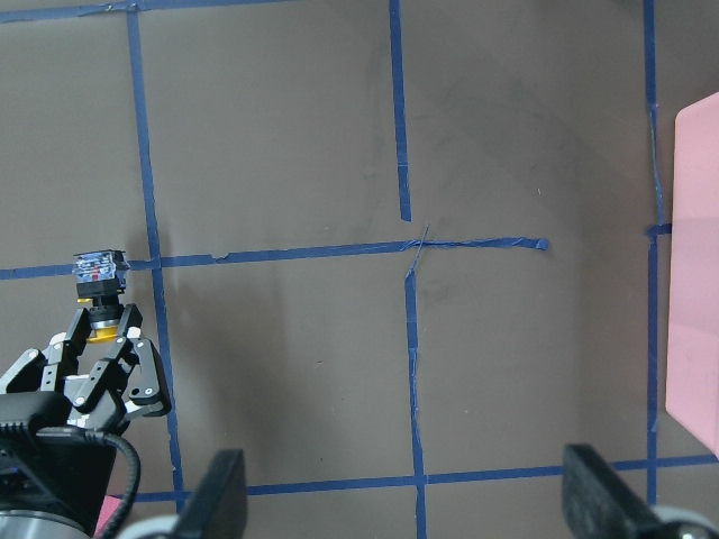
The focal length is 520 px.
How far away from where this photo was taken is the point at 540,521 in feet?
1.731

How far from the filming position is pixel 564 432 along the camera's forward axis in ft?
1.697

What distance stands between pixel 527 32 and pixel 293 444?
449 mm

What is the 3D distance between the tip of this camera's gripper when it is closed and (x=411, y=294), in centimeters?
34.5

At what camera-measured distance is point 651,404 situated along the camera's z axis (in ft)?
1.688

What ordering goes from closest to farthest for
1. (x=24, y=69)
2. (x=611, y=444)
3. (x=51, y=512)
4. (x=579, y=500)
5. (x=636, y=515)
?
(x=636, y=515)
(x=579, y=500)
(x=51, y=512)
(x=24, y=69)
(x=611, y=444)

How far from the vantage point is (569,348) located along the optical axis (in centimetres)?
50.8

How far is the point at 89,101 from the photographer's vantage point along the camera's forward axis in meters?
0.481

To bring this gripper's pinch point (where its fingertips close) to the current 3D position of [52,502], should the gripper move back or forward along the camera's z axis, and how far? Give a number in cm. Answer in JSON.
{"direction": "forward", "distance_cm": 15.5}

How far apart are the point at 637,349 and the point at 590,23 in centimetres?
31.1

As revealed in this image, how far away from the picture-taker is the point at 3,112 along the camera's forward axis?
482 mm

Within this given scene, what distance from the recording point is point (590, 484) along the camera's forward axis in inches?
5.00

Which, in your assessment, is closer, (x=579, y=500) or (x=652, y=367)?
(x=579, y=500)

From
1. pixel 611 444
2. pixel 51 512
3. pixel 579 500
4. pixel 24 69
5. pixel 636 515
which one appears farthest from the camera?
pixel 611 444

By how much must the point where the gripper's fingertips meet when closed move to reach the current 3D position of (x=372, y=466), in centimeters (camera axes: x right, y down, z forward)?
(-0.1, 13.7, 36.0)

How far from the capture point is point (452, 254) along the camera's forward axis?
1.632 ft

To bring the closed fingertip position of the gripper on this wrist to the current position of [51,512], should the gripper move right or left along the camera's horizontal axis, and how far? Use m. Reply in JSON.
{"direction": "left", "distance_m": 0.201}

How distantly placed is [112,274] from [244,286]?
0.377 ft

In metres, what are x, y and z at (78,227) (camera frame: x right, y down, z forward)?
(-0.268, -0.042, 0.493)

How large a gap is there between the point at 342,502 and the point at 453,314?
22.0cm

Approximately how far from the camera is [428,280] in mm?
500

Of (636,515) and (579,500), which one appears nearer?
(636,515)

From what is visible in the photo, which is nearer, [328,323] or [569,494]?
[569,494]

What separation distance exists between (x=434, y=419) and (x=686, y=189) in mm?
315

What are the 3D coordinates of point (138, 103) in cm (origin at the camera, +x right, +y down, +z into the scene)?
(-20.5, -15.5, 48.1)

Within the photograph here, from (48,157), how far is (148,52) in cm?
13.6

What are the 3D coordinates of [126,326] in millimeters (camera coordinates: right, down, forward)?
(-195, 46, 434)
